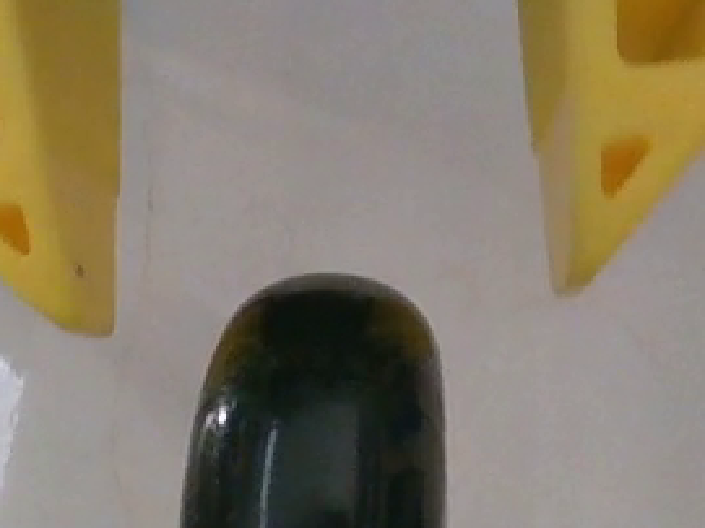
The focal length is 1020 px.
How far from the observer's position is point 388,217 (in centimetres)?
36.4

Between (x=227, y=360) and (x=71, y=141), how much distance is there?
4.9cm

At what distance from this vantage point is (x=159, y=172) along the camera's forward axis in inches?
14.51

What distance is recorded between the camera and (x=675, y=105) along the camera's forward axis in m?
0.104

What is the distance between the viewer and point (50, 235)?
0.108 metres

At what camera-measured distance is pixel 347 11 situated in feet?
1.347

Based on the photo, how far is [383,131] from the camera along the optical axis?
0.383 metres

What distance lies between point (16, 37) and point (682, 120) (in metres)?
0.067

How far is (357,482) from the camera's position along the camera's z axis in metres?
0.069

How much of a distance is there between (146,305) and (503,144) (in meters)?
0.143

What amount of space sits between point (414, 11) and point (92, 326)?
1.052 ft

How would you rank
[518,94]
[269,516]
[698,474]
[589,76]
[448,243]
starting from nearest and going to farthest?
[269,516] → [589,76] → [698,474] → [448,243] → [518,94]

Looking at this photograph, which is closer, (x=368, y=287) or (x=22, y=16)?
(x=368, y=287)

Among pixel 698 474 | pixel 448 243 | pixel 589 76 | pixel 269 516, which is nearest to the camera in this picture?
pixel 269 516

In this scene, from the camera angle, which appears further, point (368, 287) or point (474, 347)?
point (474, 347)

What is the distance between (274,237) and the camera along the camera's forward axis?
0.357 metres

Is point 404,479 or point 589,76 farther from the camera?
point 589,76

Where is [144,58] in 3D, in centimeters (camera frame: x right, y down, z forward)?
(-7.9, -7.7, 39.4)

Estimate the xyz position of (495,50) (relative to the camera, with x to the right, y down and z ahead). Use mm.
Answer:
(54, -80, 405)

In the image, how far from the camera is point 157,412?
0.323 m

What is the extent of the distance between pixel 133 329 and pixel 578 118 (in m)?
0.253

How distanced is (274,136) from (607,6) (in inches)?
11.13

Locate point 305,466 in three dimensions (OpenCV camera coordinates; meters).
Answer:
(-0.003, 0.014, 0.069)
